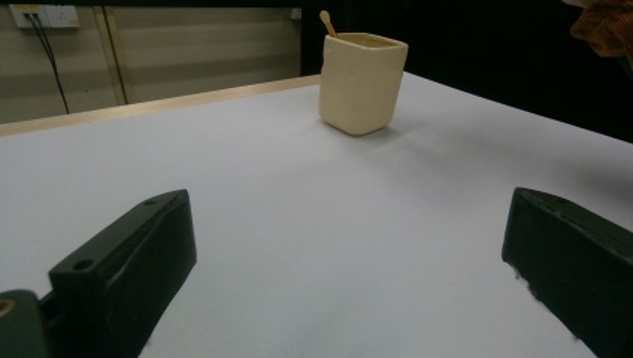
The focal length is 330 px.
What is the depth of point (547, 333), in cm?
20.2
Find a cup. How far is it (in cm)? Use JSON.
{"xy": [363, 55], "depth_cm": 35.7}
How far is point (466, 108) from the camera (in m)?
0.55
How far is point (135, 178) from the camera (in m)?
0.30
